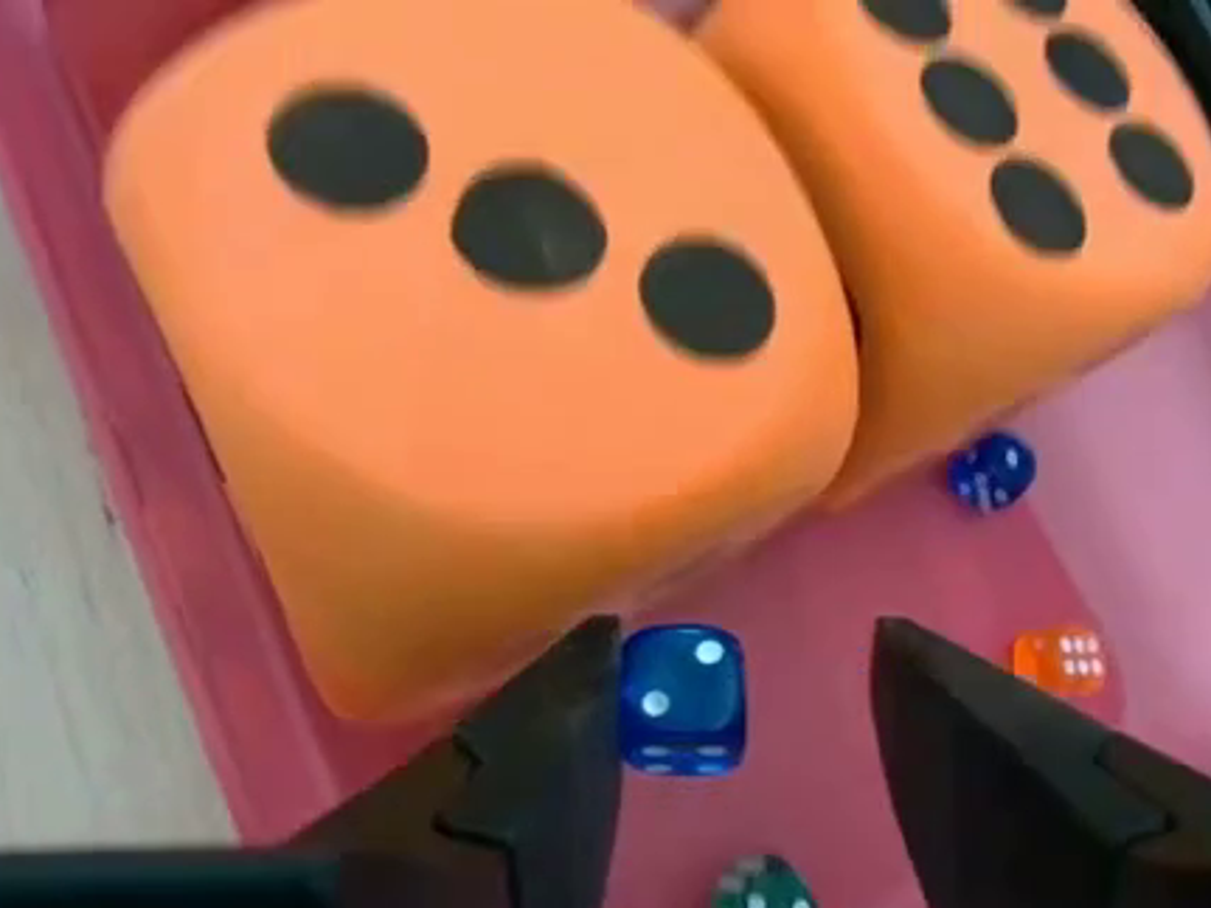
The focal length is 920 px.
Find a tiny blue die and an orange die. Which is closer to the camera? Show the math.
Tiny blue die: pixel (681, 659), depth ≈ 10.5 cm
Orange die: pixel (1060, 662), depth ≈ 19.5 cm
Compare the depths: 10.5 < 19.5
Closer to the camera: tiny blue die
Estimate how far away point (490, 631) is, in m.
0.10
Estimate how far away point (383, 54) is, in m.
0.10
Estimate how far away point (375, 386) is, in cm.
9.2
